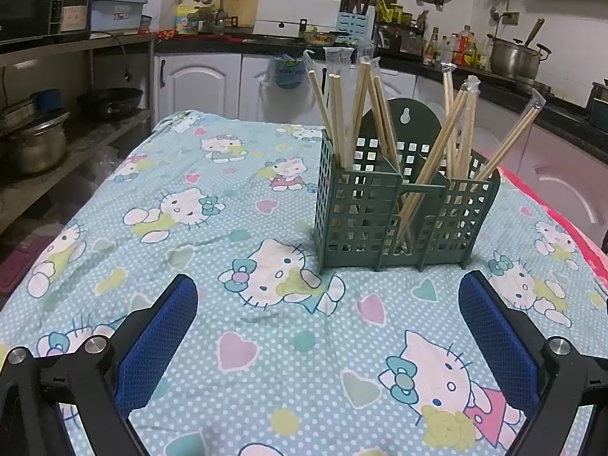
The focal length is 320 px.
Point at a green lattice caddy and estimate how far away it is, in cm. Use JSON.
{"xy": [356, 216], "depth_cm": 28.7}
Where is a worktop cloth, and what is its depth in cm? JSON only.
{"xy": [304, 393], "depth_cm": 18.5}
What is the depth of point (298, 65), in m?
1.253
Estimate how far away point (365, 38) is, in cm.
179.4
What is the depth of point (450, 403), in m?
0.180
